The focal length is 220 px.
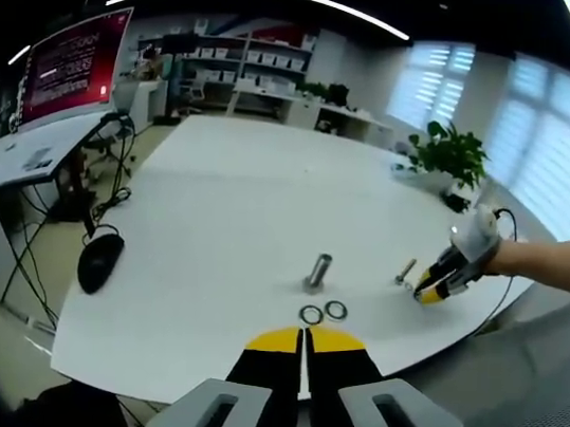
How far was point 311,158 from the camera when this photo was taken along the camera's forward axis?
32.24 inches

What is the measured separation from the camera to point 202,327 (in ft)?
0.798

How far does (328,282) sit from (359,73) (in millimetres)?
5810

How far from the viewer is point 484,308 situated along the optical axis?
1.129ft

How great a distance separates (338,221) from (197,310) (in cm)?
36.0

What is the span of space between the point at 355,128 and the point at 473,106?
2.001 m

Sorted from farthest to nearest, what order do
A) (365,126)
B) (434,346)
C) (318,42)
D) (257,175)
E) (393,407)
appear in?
(318,42) > (365,126) > (257,175) > (434,346) > (393,407)

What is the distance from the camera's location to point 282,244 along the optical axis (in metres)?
0.400

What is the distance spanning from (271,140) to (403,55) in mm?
4607

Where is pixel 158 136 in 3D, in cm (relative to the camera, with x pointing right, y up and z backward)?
(-193.0, 118.1, -286.7)

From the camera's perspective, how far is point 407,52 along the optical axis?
10.501 feet

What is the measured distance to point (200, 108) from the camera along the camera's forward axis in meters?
4.380

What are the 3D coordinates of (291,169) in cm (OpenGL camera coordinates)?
(1.9, 13.5, -68.1)

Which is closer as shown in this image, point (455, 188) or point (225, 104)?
point (455, 188)

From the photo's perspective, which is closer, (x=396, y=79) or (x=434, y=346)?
(x=434, y=346)

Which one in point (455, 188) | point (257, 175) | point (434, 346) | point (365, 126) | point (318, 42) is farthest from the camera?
point (318, 42)

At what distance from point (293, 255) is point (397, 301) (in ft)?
0.671

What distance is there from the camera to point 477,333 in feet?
0.933

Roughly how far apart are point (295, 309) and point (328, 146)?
874 millimetres

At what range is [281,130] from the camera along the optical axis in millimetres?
1064

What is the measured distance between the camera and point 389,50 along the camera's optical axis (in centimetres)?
370.2

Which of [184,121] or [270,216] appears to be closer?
[270,216]

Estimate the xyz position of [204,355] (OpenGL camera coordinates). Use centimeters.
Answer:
(-9.8, -16.4, -21.2)
